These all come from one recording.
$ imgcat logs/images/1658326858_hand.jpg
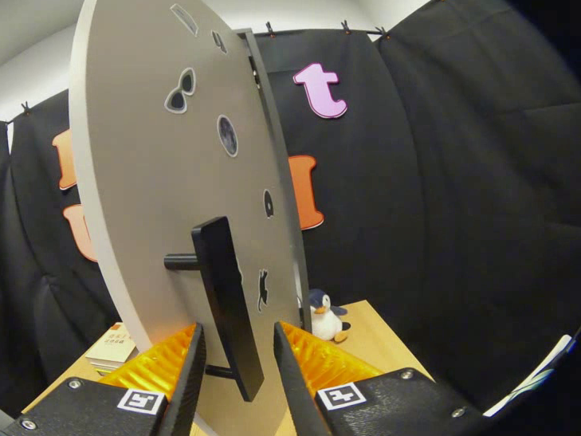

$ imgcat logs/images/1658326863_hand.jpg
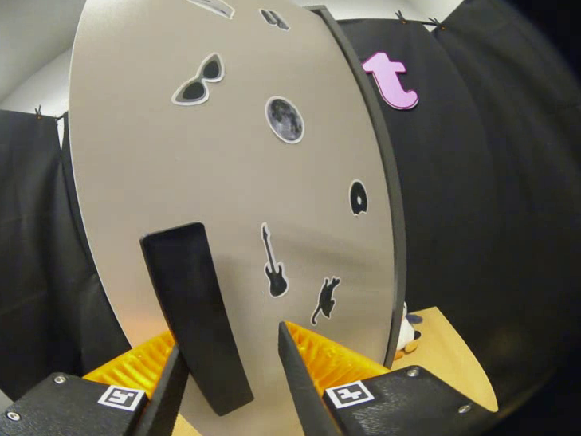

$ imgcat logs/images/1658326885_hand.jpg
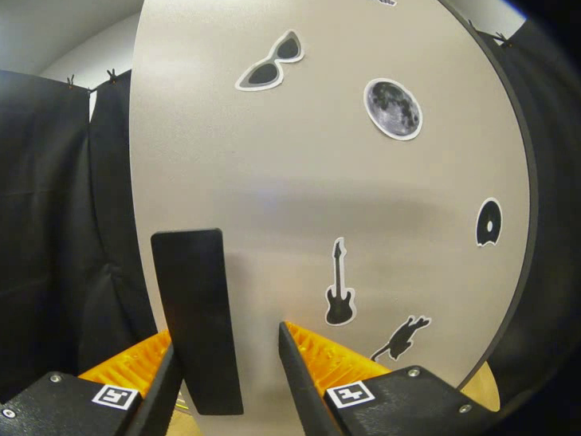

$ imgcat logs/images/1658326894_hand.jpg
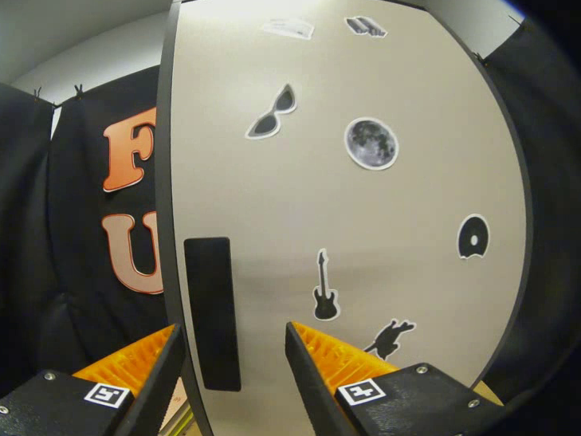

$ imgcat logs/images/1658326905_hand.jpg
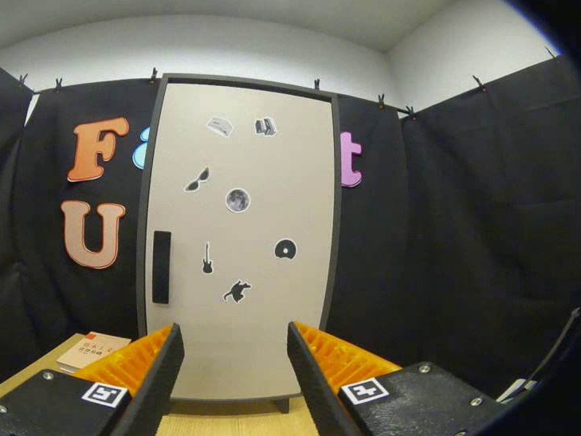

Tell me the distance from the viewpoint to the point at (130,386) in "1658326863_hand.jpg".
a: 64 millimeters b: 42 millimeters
a: 64 millimeters
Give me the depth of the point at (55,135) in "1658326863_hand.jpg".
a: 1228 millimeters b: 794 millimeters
b: 794 millimeters
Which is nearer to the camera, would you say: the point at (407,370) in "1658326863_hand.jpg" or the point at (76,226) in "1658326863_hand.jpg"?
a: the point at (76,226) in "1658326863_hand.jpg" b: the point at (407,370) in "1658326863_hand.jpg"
b: the point at (407,370) in "1658326863_hand.jpg"
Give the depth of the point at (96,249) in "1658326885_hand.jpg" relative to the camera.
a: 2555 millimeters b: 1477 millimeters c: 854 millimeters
c: 854 millimeters
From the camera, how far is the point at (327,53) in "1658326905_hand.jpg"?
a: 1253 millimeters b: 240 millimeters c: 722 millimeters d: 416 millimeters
a: 1253 millimeters
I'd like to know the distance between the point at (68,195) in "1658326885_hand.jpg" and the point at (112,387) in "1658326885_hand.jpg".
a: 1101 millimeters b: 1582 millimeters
a: 1101 millimeters
